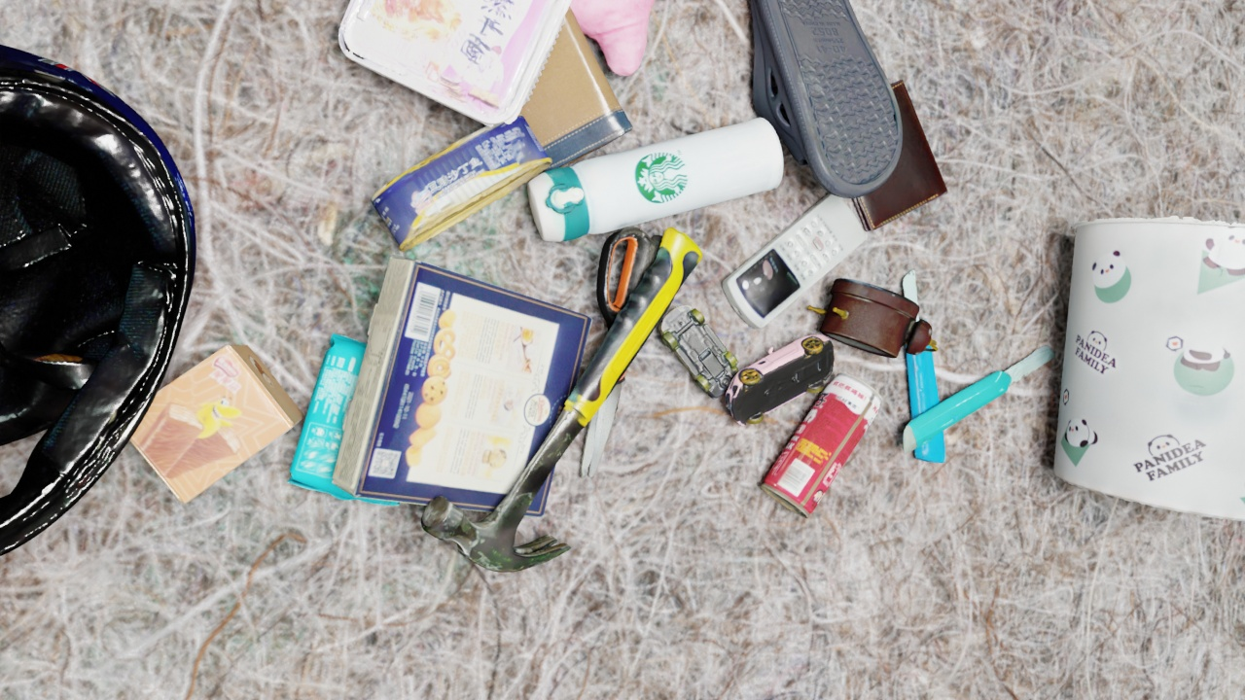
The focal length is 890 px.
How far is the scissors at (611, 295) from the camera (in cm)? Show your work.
Edge pixels: (643, 230), (579, 475)
Actual span across the line of sight ≈ 22.7 cm
Span in pixels = √((643 - 579)² + (475 - 230)²) = 253 px
Depth = focal length × actual span / span in pixels = 890 × 22.7 / 253 = 79.9 cm
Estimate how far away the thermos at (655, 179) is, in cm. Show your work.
Edge pixels: (531, 213), (782, 147)
Actual span across the line of sight ≈ 22.7 cm
Span in pixels = √((782 - 531)² + (213 - 147)²) = 260 px
Depth = focal length × actual span / span in pixels = 890 × 22.7 / 260 = 77.7 cm
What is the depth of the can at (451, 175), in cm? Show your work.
Edge pixels: (385, 224), (534, 136)
Actual span across the line of sight ≈ 14.3 cm
Span in pixels = √((534 - 385)² + (224 - 136)²) = 173 px
Depth = focal length × actual span / span in pixels = 890 × 14.3 / 173 = 73.6 cm
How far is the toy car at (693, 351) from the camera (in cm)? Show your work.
Edge pixels: (669, 310), (729, 384)
Actual span across the line of sight ≈ 8.6 cm
Span in pixels = √((729 - 669)² + (384 - 310)²) = 95 px
Depth = focal length × actual span / span in pixels = 890 × 8.6 / 95 = 80.6 cm
